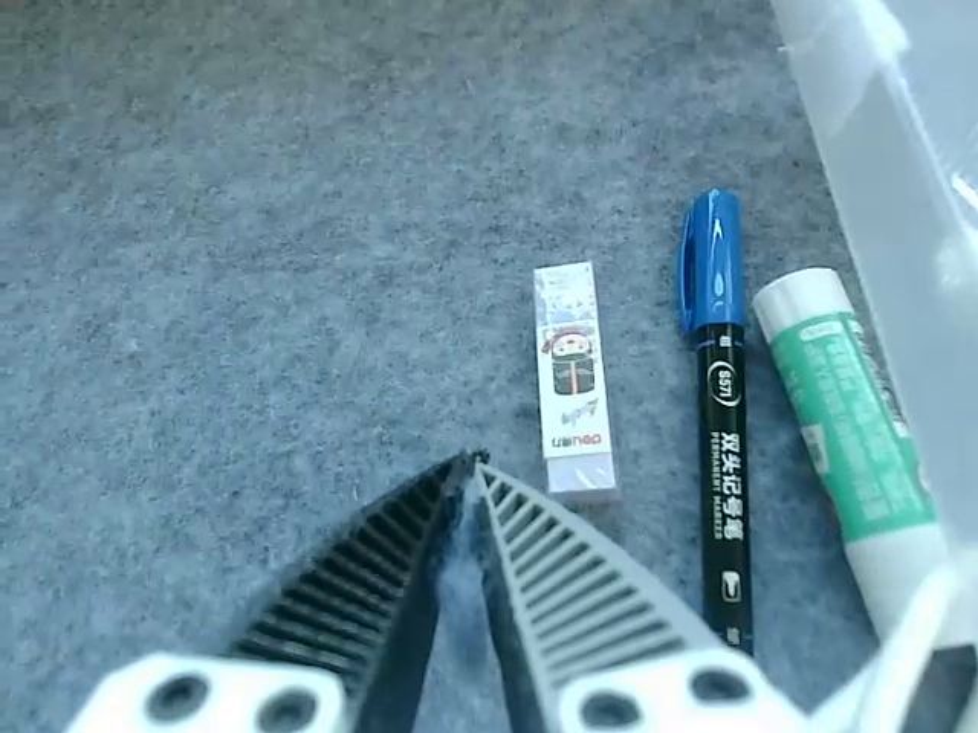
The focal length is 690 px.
> i need the depth for the blue-capped permanent marker
A rough figure will do.
18cm
> Guess the length of the green-and-white glue stick. A rough figure will do.
7cm
> Distance of the green-and-white glue stick from the lens? A rough figure will do.
15cm
